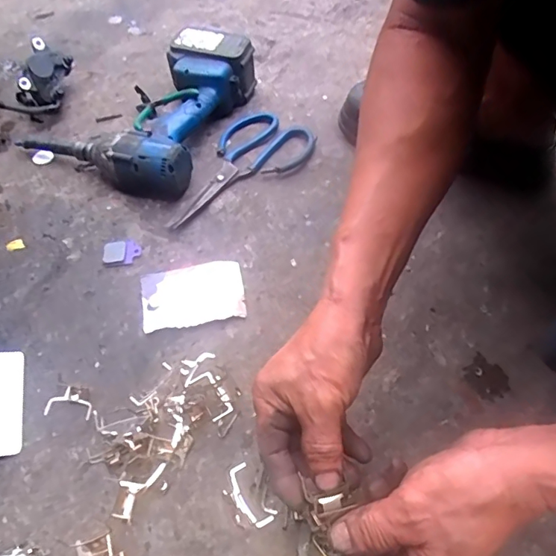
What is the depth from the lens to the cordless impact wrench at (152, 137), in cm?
62.9
